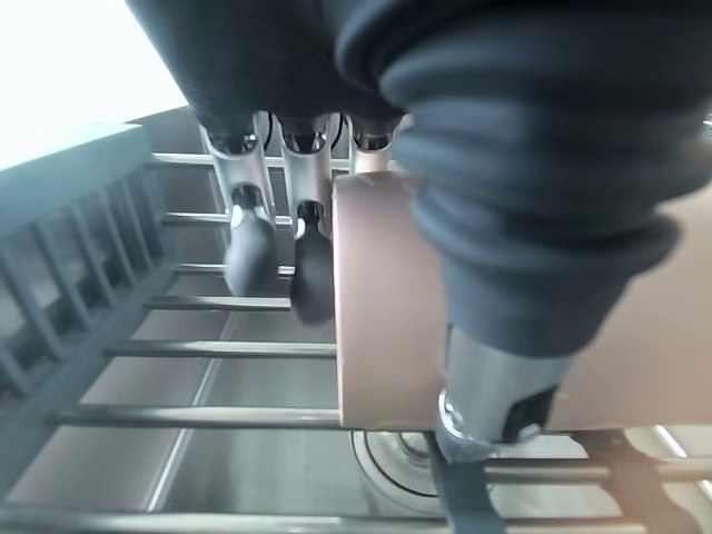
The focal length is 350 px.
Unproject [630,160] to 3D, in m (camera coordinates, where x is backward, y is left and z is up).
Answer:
(-0.038, -0.030, 0.014)

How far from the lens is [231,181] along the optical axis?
125mm

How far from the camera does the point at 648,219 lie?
0.048 meters

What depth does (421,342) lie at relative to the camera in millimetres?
95

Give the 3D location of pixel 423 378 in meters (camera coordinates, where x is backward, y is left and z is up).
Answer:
(-0.096, -0.018, -0.025)

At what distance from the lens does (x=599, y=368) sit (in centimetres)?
8.3

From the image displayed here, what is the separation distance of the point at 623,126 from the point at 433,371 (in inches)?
2.85

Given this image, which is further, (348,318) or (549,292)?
(348,318)

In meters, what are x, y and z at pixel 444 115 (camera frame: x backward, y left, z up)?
(-0.045, -0.011, 0.023)

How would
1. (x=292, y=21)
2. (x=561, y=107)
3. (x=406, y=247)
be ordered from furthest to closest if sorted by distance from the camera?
(x=406, y=247), (x=292, y=21), (x=561, y=107)

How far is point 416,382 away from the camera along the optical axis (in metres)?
0.096

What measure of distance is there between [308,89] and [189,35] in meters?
0.025

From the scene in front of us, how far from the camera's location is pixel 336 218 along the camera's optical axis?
0.315 ft

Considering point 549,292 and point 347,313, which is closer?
point 549,292

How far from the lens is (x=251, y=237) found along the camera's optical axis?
12.0 centimetres

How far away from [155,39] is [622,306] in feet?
0.371

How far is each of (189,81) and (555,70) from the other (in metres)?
0.079

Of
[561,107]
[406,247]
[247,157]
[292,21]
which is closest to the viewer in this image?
[561,107]

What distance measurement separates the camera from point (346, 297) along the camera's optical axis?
0.095 m

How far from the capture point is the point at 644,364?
82mm

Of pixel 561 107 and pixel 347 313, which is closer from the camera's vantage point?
pixel 561 107

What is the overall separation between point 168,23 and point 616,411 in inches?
5.09

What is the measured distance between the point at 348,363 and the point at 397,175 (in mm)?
58
